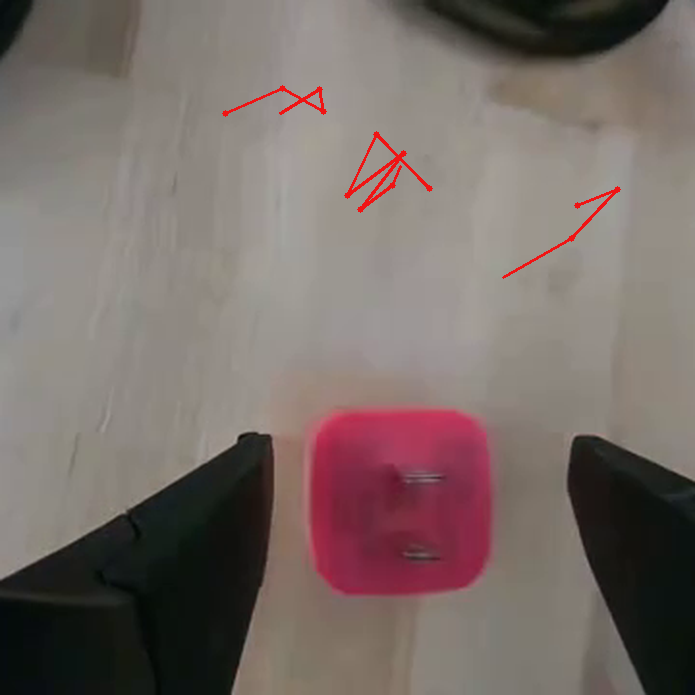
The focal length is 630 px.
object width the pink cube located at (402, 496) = 34 mm
